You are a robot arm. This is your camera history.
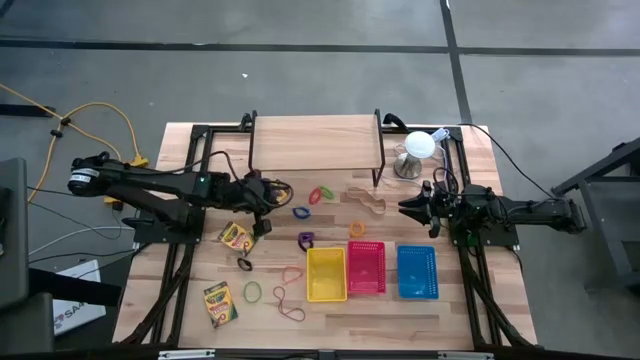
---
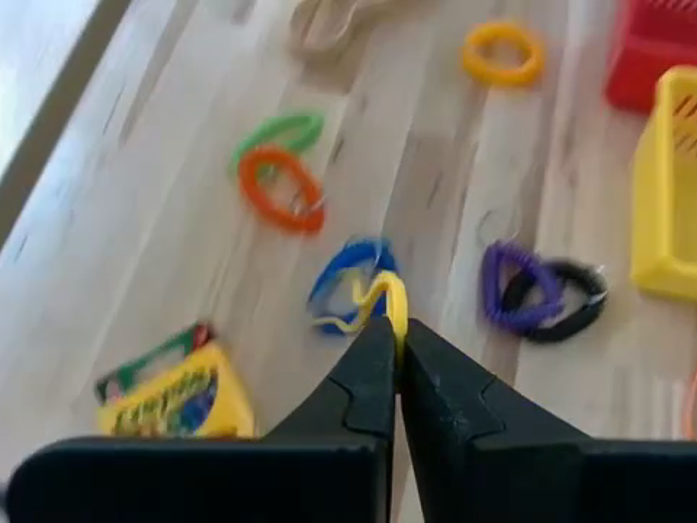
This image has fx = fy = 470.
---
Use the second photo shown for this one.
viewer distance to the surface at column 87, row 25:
34.7 cm
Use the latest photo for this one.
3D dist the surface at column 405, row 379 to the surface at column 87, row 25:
38.3 cm
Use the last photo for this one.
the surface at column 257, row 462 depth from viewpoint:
3.4 cm
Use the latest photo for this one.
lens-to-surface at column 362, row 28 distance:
33.4 cm
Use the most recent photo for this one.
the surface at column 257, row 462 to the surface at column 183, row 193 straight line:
28.1 cm
